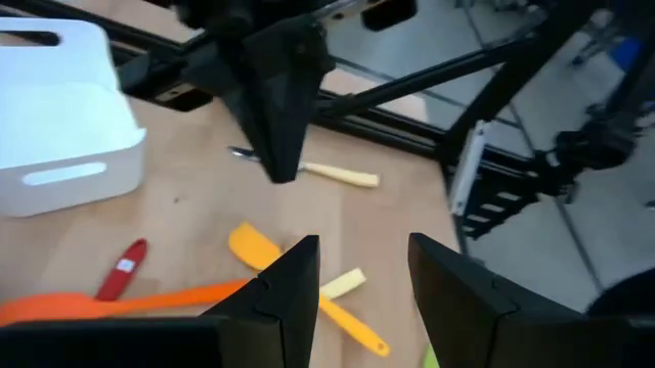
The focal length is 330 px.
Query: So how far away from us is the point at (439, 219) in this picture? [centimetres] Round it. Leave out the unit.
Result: 50
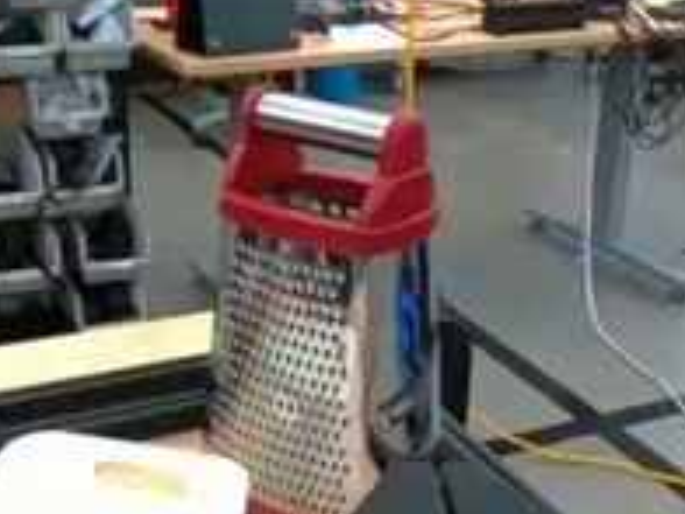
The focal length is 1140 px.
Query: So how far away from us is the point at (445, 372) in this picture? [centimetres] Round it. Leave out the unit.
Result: 83
